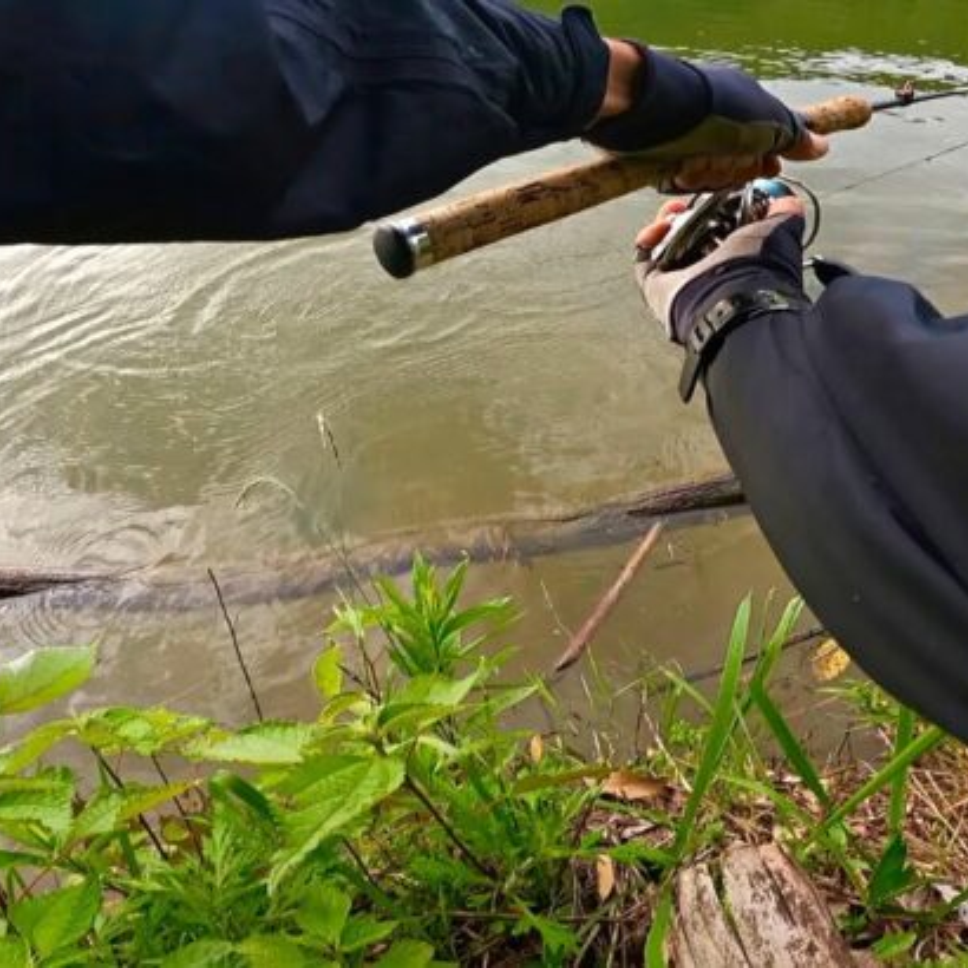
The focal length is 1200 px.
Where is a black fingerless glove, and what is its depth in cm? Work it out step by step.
Position in the image: (697, 114)
Edges: (593, 126), (799, 116)
Size in the image = √((799 - 593)² + (126 - 116)²) = 206 px
True size ≈ 15.9 cm
Distance = focal length × true size / size in the image = 1200 × 15.9 / 206 = 92.6 cm
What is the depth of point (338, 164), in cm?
62.6
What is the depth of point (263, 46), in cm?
57.7
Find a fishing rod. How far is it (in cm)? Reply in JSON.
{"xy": [641, 173], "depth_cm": 106.3}
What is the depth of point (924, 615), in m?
0.589
